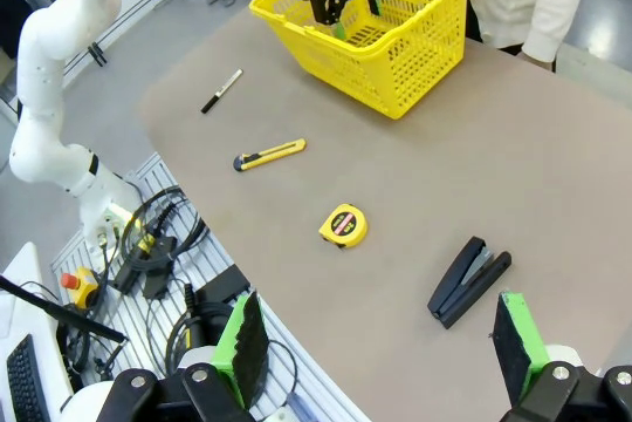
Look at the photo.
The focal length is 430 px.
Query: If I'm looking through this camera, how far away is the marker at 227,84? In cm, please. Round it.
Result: 93 centimetres
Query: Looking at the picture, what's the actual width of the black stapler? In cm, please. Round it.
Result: 5 centimetres
